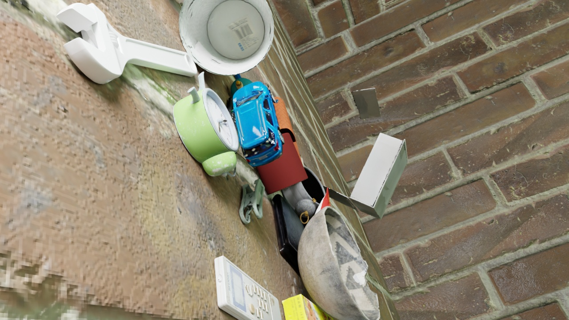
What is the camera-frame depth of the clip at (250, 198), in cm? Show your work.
Edges: (248, 184), (245, 224)
Actual size across the view ≈ 5.3 cm
Size in the image = √((248 − 245)² + (224 − 184)²) = 40 px
Focal length ≈ 410 px
Depth = focal length × actual size ÷ size in the image = 410 × 5.3 ÷ 40 = 54.3 cm
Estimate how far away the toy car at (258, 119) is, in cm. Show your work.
Edges: (249, 83), (267, 163)
Actual size across the view ≈ 10.0 cm
Size in the image = √((267 − 249)² + (163 − 83)²) = 82 px
Depth = focal length × actual size ÷ size in the image = 410 × 10.0 ÷ 82 = 50.0 cm
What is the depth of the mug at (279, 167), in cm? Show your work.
Edges: (283, 133), (303, 180)
Actual size across the view ≈ 8.8 cm
Size in the image = √((303 − 283)² + (180 − 133)²) = 51 px
Depth = focal length × actual size ÷ size in the image = 410 × 8.8 ÷ 51 = 70.7 cm
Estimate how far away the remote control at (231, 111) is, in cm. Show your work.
Edges: (228, 97), (236, 151)
Actual size across the view ≈ 8.5 cm
Size in the image = √((236 − 228)² + (151 − 97)²) = 55 px
Depth = focal length × actual size ÷ size in the image = 410 × 8.5 ÷ 55 = 63.4 cm
